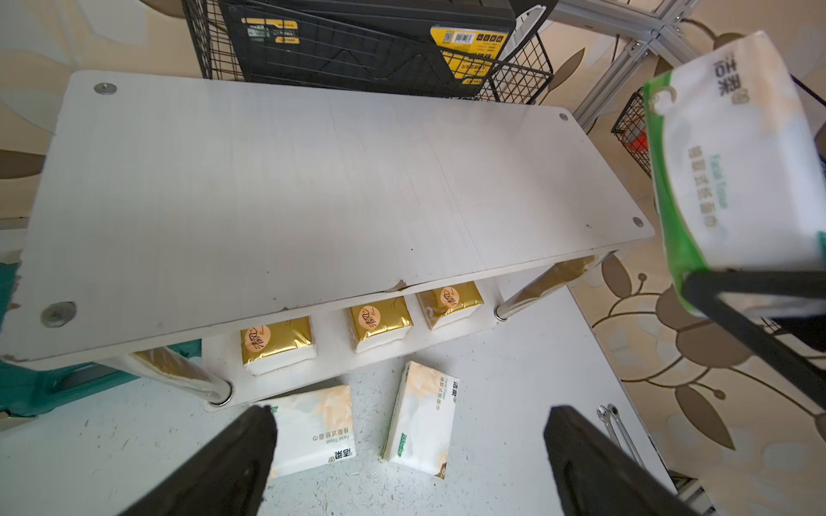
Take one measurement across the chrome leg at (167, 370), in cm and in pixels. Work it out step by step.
Actual span ≈ 2.5 cm
Edges: (163, 382), (174, 352)
Span in pixels = √((174 − 163)² + (382 − 352)²) = 32 px
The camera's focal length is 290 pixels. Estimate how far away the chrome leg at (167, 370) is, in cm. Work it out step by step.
Distance = focal length × actual span ÷ span in pixels = 290 × 2.5 ÷ 32 = 22.7 cm
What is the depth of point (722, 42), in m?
0.475
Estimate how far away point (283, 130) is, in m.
0.231
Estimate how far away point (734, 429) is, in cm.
52.2
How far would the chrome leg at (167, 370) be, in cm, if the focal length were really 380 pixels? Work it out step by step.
Distance = focal length × actual span ÷ span in pixels = 380 × 2.5 ÷ 32 = 29.7 cm
